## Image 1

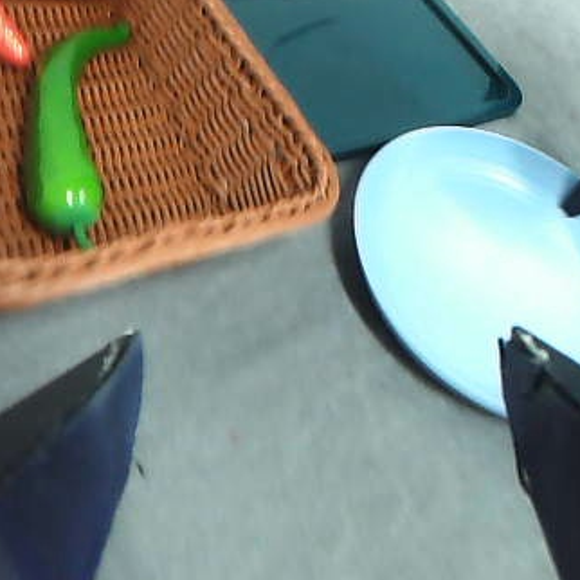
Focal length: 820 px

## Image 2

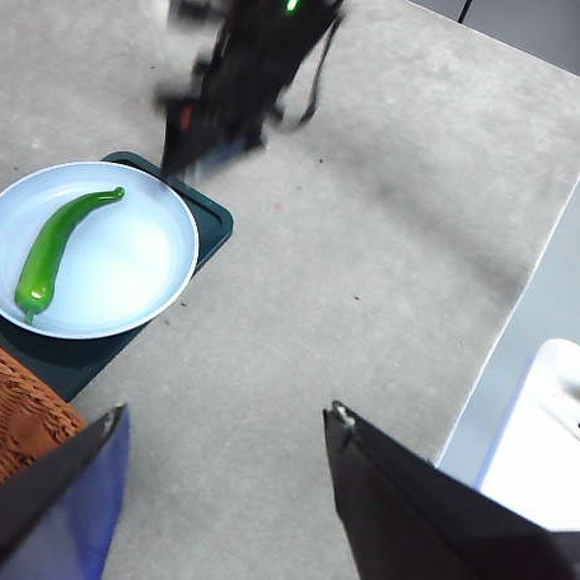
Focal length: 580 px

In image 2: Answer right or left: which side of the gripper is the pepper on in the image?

left

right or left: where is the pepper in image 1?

left

